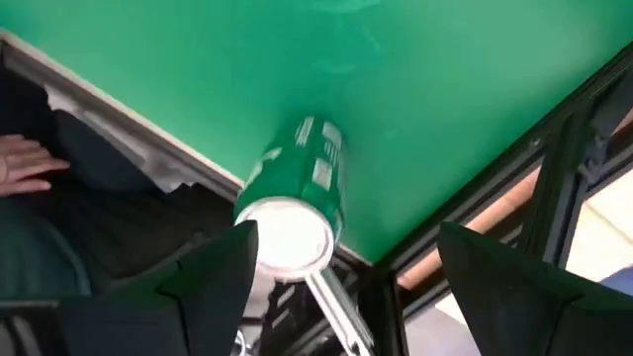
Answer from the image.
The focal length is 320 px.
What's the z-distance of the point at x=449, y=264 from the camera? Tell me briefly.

3.9 inches or so.

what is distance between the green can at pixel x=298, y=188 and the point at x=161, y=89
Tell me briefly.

I get 7.0 inches.

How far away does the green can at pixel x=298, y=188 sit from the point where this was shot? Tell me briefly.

Somewhere near 6.6 inches.

